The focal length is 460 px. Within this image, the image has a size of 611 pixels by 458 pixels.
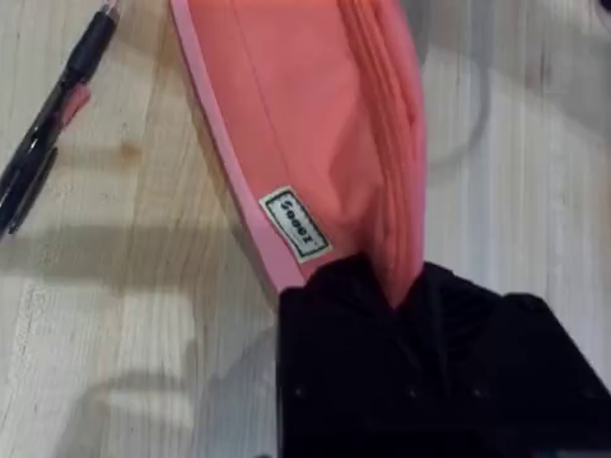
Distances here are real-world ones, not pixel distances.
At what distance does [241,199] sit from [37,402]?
0.135 metres

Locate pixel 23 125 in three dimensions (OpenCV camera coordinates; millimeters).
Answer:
(-141, -52, 221)

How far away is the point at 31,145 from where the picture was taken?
21.5 cm

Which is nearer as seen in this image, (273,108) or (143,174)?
(273,108)

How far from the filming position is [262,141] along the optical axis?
205 millimetres

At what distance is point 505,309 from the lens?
147mm

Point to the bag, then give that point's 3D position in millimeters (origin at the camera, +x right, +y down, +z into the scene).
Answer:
(336, 115), at (13, -47, 194)

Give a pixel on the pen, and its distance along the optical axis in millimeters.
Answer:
(37, 145), 216 millimeters

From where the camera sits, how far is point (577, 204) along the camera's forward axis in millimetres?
313

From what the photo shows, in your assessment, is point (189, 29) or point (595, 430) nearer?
point (595, 430)

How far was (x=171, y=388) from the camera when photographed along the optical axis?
225 mm

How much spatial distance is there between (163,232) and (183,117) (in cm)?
6.3

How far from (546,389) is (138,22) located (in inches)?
9.76

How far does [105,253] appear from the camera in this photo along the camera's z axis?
224mm

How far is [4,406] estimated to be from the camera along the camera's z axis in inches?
7.97

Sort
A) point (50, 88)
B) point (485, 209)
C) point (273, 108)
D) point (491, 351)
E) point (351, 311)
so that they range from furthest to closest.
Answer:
1. point (485, 209)
2. point (50, 88)
3. point (273, 108)
4. point (351, 311)
5. point (491, 351)

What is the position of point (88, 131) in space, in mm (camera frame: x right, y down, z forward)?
(-111, -50, 230)

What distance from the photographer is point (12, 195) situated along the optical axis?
209 mm

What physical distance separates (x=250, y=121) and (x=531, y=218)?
0.195 m
